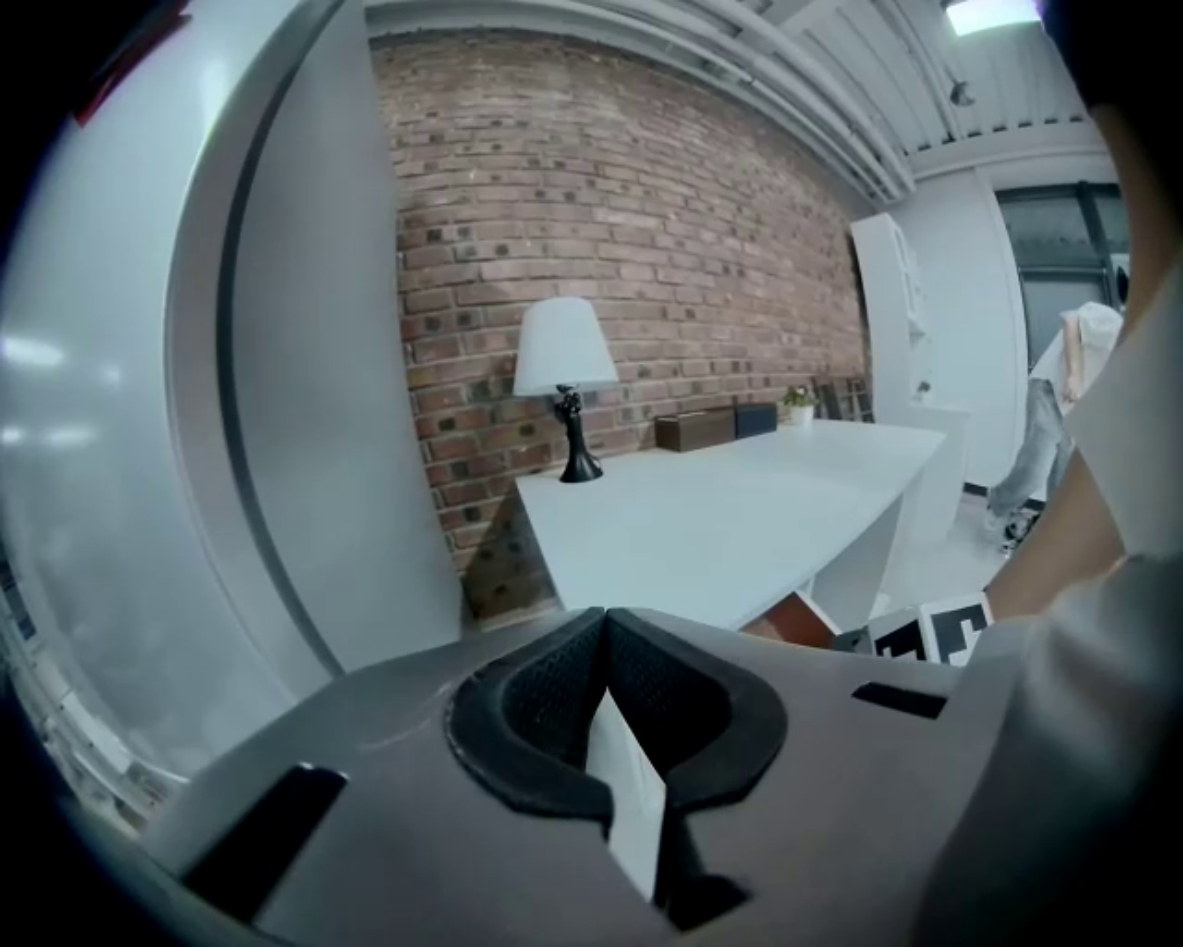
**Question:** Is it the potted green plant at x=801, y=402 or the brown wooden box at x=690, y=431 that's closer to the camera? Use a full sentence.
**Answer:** Checking the potted green plant at x=801, y=402 against the brown wooden box at x=690, y=431, the one with less depth is the brown wooden box.

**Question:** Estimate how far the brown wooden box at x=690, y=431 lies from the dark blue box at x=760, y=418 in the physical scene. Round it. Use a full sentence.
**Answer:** distance from the dark blue box at x=760, y=418 to the brown wooden box at x=690, y=431 is roughly 28cm

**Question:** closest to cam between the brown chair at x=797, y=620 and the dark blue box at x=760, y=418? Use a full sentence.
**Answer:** Weighing the brown chair at x=797, y=620 against the dark blue box at x=760, y=418 for camera distance, the nearer is the brown chair.

